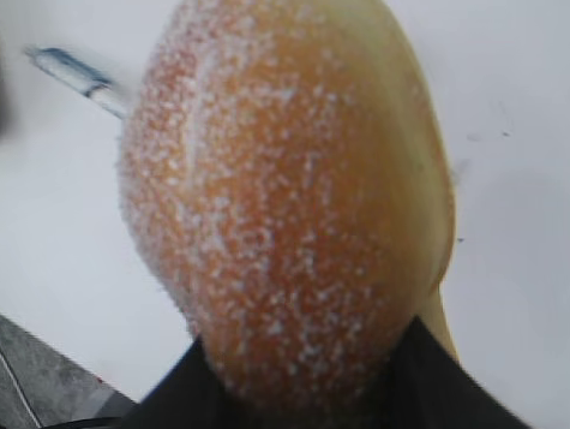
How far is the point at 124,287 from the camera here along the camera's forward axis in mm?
365

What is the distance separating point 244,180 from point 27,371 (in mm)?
1595

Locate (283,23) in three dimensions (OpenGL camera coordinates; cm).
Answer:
(0.0, 2.8, -8.6)

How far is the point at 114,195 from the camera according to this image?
354 mm

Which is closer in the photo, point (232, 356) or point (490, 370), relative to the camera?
point (232, 356)

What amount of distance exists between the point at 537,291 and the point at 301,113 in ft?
0.76

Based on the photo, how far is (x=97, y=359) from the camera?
1.262 ft

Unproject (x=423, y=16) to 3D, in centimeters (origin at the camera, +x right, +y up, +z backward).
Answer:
(6.4, 9.3, -27.0)

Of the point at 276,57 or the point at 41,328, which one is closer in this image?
the point at 276,57

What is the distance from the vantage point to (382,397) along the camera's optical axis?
93 millimetres

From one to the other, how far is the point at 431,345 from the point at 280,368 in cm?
2.7

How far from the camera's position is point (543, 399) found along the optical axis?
285mm

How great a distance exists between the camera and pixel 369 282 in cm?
8.5

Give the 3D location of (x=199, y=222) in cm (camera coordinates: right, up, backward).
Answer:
(-1.2, -0.1, -8.3)

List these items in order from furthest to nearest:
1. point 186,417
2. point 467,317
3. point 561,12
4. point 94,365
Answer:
point 94,365 > point 467,317 > point 561,12 > point 186,417

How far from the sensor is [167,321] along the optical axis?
0.36 m

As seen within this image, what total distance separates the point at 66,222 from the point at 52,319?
2.64 inches

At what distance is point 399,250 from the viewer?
0.286 ft

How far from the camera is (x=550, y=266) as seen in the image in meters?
0.27

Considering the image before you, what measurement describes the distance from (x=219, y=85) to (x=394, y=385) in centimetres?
5.3

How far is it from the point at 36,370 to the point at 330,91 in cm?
157.4

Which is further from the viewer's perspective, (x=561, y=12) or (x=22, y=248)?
(x=22, y=248)

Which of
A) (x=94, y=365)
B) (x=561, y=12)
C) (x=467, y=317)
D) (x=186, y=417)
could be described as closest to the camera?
(x=186, y=417)
